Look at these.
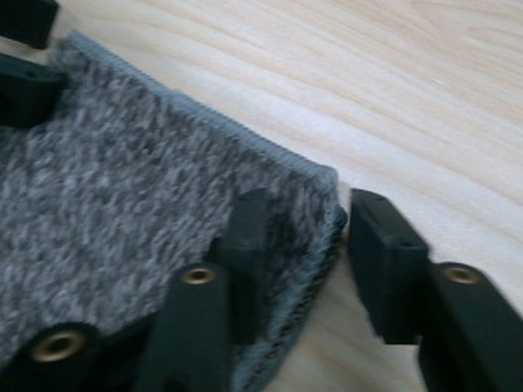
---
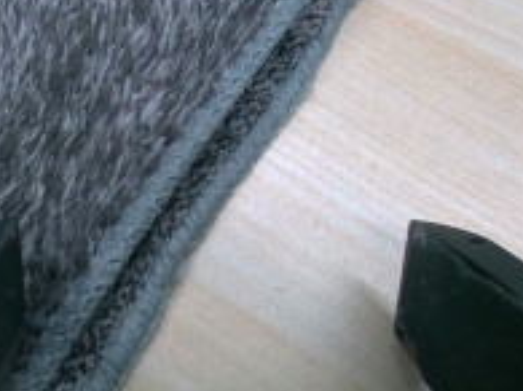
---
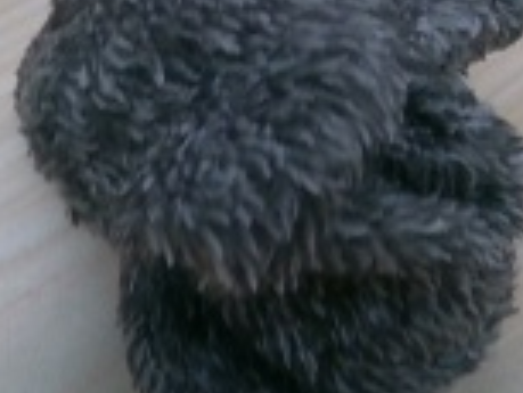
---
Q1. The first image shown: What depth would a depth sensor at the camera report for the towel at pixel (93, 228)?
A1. about 95 millimeters

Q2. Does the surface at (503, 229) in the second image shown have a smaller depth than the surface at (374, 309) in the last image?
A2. nope

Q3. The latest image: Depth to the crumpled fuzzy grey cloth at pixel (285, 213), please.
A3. about 91 millimeters

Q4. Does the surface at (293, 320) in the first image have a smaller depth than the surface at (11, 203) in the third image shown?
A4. yep

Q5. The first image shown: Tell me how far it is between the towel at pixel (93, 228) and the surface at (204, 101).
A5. about 66 millimeters

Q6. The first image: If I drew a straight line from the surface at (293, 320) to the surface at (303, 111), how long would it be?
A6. about 77 millimeters

